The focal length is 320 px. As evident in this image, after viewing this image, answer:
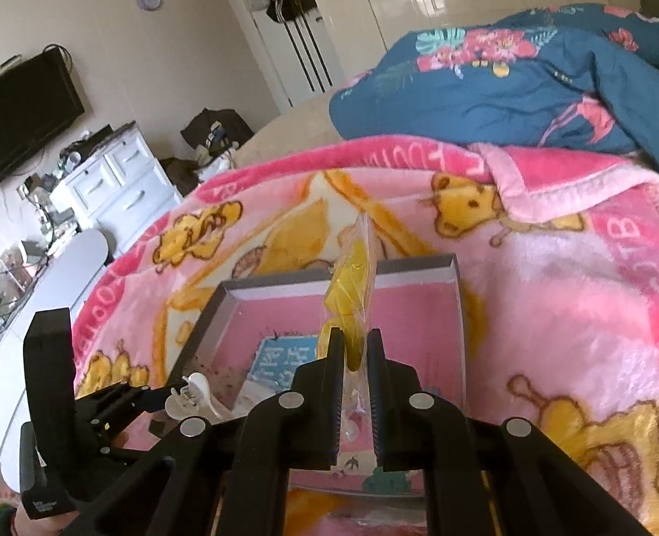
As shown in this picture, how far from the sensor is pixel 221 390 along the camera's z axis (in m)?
0.296

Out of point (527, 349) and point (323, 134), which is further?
point (323, 134)

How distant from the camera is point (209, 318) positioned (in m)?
0.386

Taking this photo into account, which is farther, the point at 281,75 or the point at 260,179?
the point at 281,75

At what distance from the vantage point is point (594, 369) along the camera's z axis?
182 mm

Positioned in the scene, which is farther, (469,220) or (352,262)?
(469,220)

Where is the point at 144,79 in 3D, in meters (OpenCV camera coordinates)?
(-1.321, -1.282, 1.644)

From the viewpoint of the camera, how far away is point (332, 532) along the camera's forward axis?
160mm

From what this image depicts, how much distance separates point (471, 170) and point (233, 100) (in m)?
2.795

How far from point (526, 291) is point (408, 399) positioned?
23.8 centimetres

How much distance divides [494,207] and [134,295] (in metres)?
0.644

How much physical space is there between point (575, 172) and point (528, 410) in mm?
315

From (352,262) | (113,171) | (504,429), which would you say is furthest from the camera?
(113,171)

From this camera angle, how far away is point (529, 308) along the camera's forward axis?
245 millimetres

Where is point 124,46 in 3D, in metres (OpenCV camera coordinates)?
(-1.441, -1.465, 1.409)

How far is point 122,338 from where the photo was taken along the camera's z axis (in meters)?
0.472

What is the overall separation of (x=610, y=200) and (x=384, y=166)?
358 mm

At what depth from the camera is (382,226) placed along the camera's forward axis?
43.3cm

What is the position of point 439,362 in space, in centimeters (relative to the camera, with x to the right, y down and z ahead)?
(9.6, 8.4, 26.0)

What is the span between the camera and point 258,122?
2.915m

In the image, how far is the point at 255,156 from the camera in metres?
0.997

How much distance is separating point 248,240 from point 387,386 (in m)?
0.490

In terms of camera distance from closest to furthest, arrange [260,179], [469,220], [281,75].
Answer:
[469,220] → [260,179] → [281,75]
